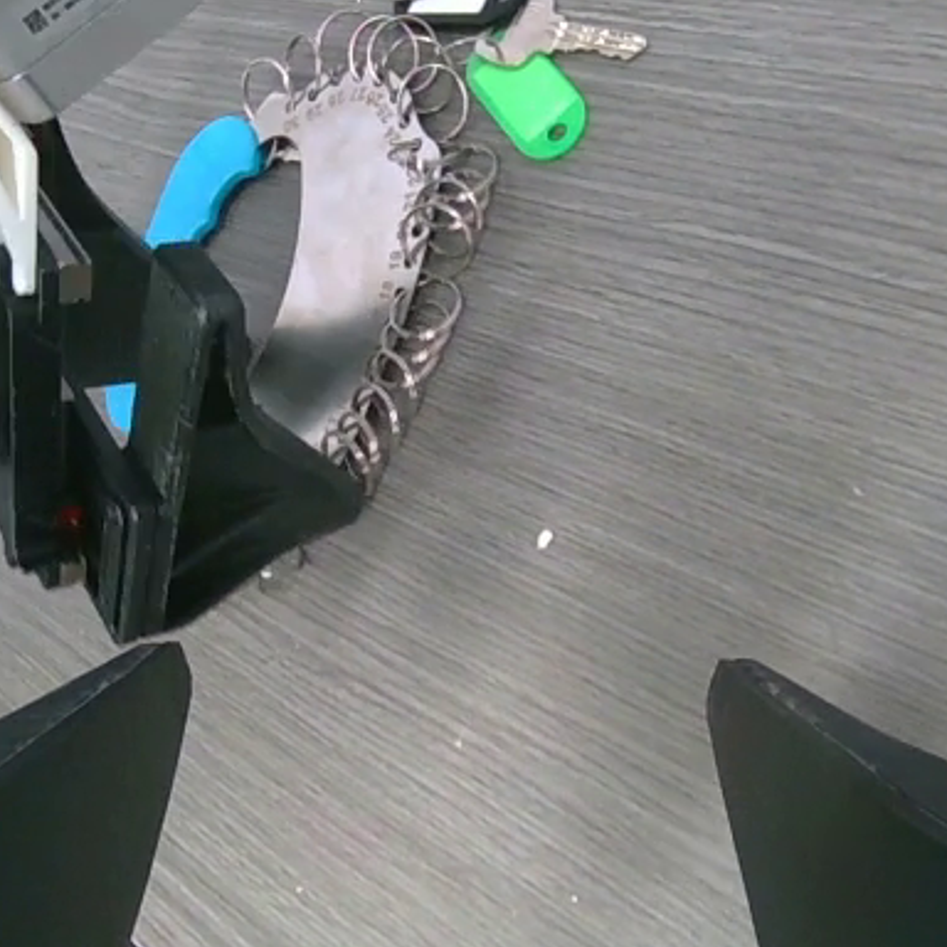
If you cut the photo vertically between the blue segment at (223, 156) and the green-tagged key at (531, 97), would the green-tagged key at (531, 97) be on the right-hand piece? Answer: yes
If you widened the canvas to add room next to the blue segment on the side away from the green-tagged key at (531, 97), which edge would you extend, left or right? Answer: left
